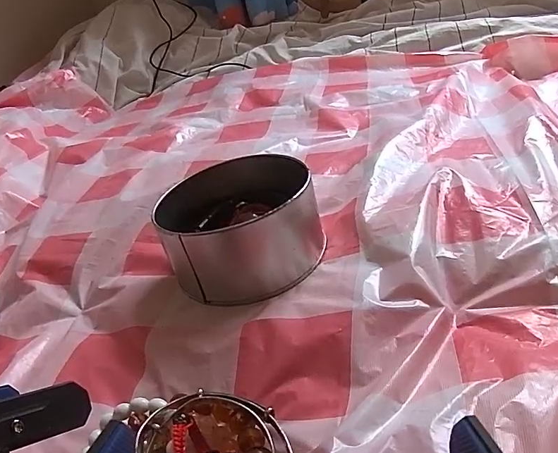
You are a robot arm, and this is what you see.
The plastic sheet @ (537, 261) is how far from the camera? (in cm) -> 20.1
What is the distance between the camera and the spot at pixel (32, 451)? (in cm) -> 17.1
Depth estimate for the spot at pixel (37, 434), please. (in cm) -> 12.4
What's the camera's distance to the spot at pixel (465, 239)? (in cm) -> 23.0
